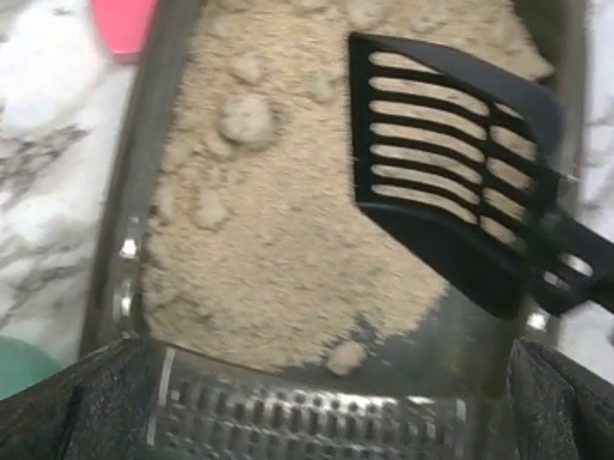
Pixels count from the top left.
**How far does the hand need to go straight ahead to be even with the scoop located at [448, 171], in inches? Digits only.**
5.5

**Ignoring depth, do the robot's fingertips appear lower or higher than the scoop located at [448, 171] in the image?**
lower

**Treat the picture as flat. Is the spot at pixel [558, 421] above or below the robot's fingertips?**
below

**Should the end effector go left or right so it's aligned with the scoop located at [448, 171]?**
right

